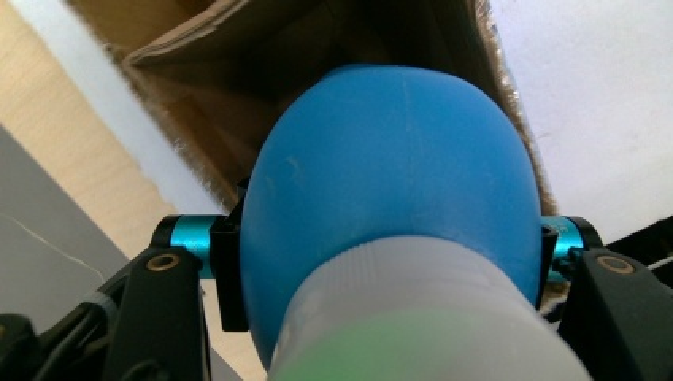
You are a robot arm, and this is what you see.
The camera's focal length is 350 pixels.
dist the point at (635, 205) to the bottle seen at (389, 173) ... 0.332 m.
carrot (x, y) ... Can't see any carrot.
